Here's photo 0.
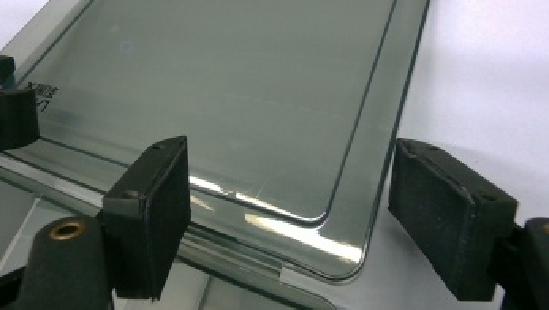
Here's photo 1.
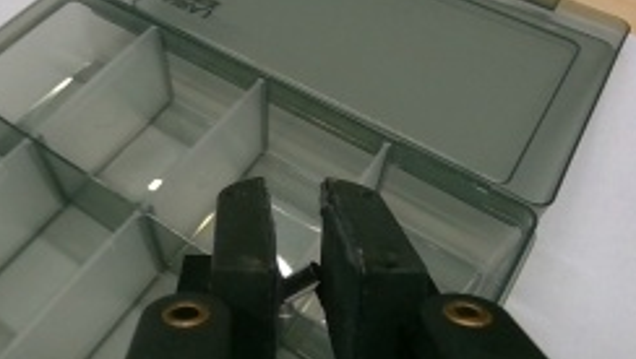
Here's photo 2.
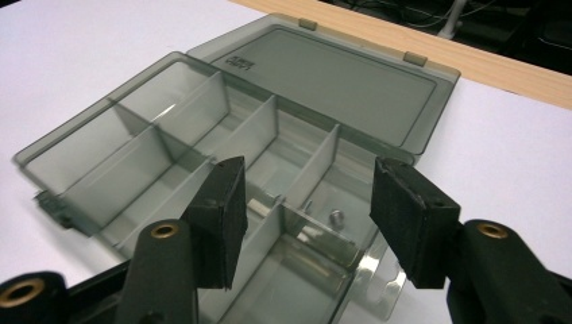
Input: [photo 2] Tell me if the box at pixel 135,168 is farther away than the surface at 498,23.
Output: no
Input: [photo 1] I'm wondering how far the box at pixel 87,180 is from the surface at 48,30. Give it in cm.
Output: approximately 8.4 cm
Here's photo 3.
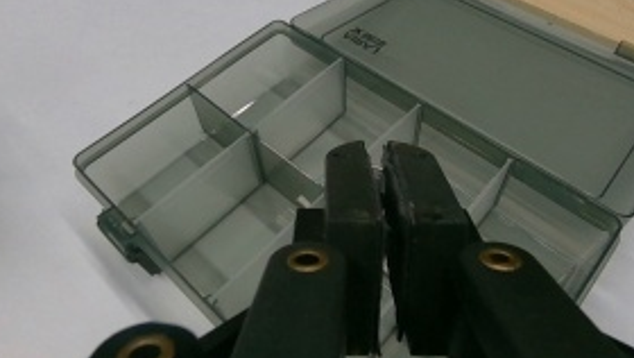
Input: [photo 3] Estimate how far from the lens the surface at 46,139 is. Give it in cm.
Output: approximately 28.4 cm
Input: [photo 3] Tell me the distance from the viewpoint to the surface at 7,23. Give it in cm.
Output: approximately 34.8 cm
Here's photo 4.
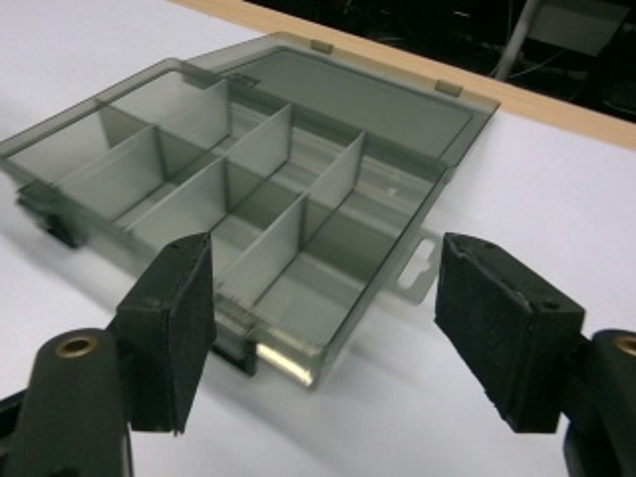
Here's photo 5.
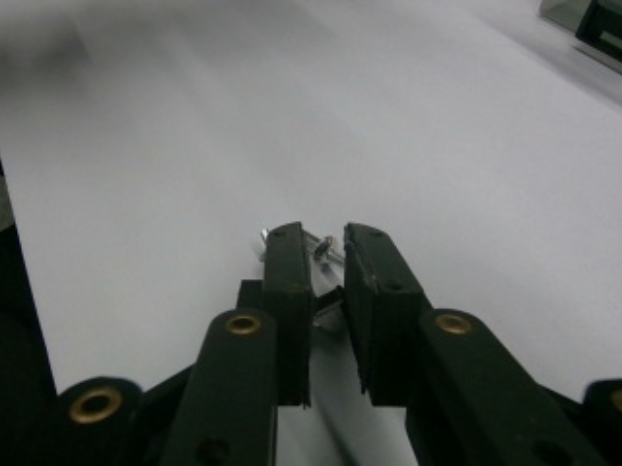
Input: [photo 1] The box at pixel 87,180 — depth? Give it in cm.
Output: approximately 17.1 cm
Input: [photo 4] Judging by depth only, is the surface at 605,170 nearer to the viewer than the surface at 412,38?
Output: yes
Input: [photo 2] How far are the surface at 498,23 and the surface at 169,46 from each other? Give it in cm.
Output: approximately 183.4 cm
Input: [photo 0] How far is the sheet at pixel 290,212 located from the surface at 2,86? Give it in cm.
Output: approximately 16.9 cm
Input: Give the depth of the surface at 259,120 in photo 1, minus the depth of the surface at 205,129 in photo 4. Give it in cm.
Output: -6.5 cm
